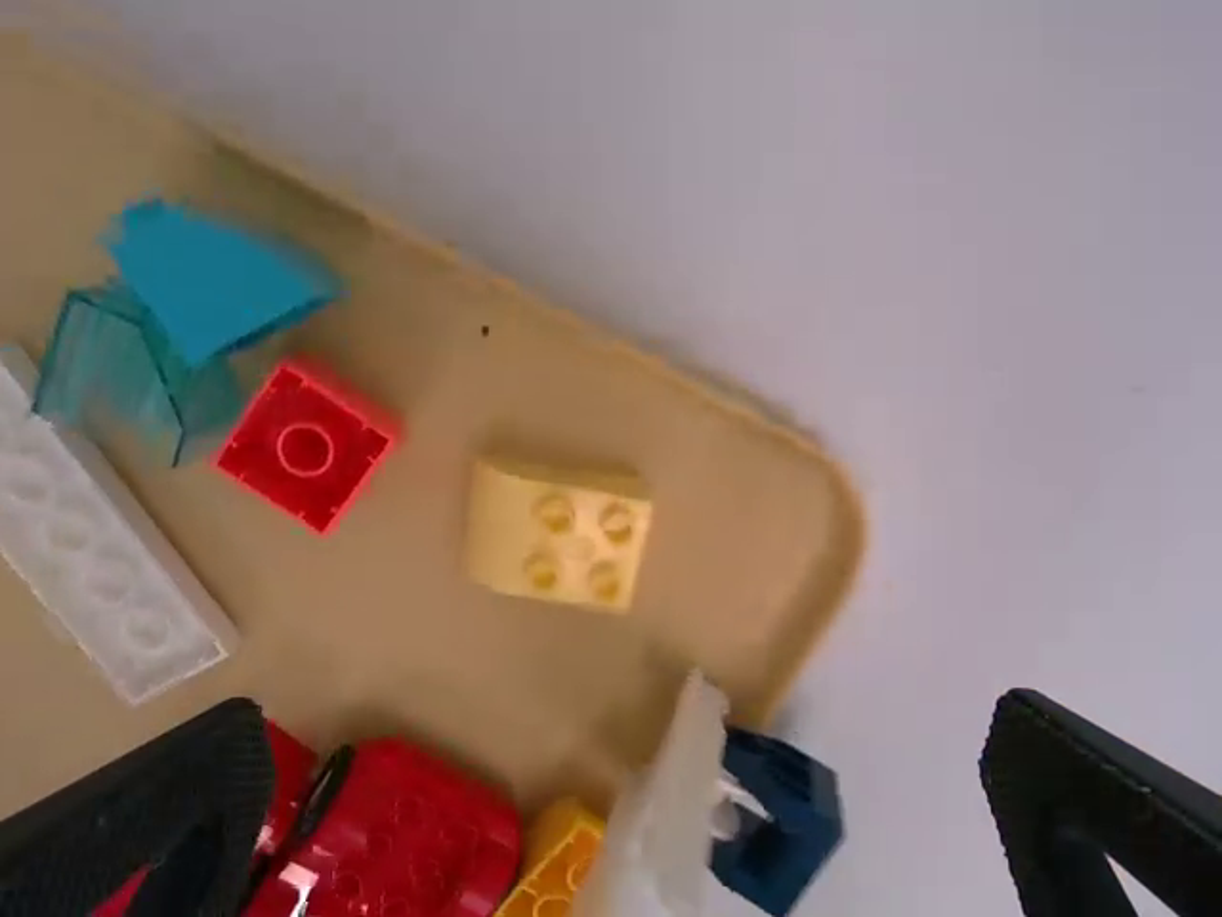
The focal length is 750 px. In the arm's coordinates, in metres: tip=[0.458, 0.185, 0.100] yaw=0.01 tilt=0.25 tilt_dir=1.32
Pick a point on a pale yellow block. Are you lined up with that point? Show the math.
Pale yellow block: at (558, 537)
Where the gripper would land: (603, 513)
Error right in the image ≈ -0.012 m
Error up in the image ≈ -0.007 m
Image right, in the arm's axes = (cos(yaw), sin(yaw)) = (cos(0.01), sin(0.01)) = (1.000, 0.010)
Image up, in the arm's axes = (-sin(yaw), cos(yaw)) = (-0.010, 1.000)
Move = error right × image right + error up × image up = -0.012 × (1.000, 0.010) + (-0.007) × (-0.010, 1.000) = (-0.012, -0.007) m
Goal = tip + move = (0.458, 0.185) + (-0.012, -0.007) = (0.446, 0.178) m
Length of the move = √((-0.012)² + (-0.007)²) = 0.014 m
Lined up (within 0.02 m)? 0.014 < 0.02, so yes
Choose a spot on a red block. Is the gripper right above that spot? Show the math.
Red block: at (310, 446)
Where the gripper would land: (603, 513)
Error right in the image ≈ -0.073 m
Error up in the image ≈ 0.021 m
Image right, in the arm's axes = (cos(yaw), sin(yaw)) = (cos(0.01), sin(0.01)) = (1.000, 0.010)
Image up, in the arm's axes = (-sin(yaw), cos(yaw)) = (-0.010, 1.000)
Move = error right × image right + error up × image up = -0.073 × (1.000, 0.010) + 0.021 × (-0.010, 1.000) = (-0.073, 0.020) m
Goal = tip + move = (0.458, 0.185) + (-0.073, 0.020) = (0.385, 0.205) m
Length of the move = √((-0.073)² + 0.020²) = 0.076 m
Lined up (within 0.02 m)? 0.076 ≥ 0.02, so no
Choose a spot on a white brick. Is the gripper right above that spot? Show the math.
White brick: at (105, 554)
Where the gripper would land: (603, 513)
Error right in the image ≈ -0.133 m
Error up in the image ≈ -0.010 m
Image right, in the arm's axes = (cos(yaw), sin(yaw)) = (cos(0.01), sin(0.01)) = (1.000, 0.010)
Image up, in the arm's axes = (-sin(yaw), cos(yaw)) = (-0.010, 1.000)
Move = error right × image right + error up × image up = -0.133 × (1.000, 0.010) + (-0.010) × (-0.010, 1.000) = (-0.133, -0.011) m
Goal = tip + move = (0.458, 0.185) + (-0.133, -0.011) = (0.325, 0.174) m
Length of the move = √((-0.133)² + (-0.011)²) = 0.133 m
Lined up (within 0.02 m)? 0.133 ≥ 0.02, so no
